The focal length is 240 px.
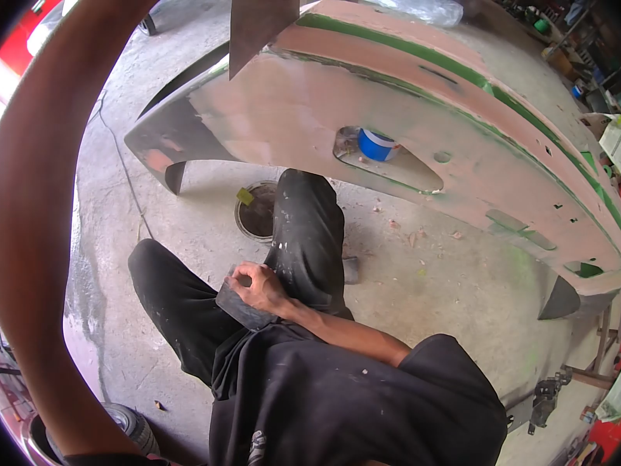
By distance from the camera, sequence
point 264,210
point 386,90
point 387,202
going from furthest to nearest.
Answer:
point 387,202 > point 264,210 > point 386,90

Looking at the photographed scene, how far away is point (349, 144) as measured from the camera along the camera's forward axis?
2.802ft

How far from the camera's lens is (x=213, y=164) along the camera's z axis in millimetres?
867

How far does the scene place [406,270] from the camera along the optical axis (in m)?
0.79

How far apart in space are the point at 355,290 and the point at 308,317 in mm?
395

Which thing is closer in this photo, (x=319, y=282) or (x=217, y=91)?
(x=217, y=91)

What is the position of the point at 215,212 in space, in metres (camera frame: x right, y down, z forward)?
(-0.354, -0.077, 0.840)

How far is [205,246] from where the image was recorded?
2.669 feet

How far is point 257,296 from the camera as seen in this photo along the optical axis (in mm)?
429

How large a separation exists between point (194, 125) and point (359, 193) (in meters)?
0.64

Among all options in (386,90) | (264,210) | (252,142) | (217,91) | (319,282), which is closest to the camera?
(386,90)

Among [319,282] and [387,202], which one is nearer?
[319,282]

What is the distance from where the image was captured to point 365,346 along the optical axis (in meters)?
0.41

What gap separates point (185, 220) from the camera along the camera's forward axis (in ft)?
2.73

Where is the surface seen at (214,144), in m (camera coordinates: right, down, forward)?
(-0.153, -0.141, 0.342)

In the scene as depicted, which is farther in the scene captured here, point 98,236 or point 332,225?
point 98,236

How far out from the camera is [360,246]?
80.6cm

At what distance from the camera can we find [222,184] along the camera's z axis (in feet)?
2.82

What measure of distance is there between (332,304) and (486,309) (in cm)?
77.0

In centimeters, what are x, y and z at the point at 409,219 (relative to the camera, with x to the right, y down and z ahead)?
(35.5, -5.0, 81.1)

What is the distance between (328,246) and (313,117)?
293 mm

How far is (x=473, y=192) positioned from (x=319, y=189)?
0.34 m

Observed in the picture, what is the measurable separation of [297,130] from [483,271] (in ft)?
3.07
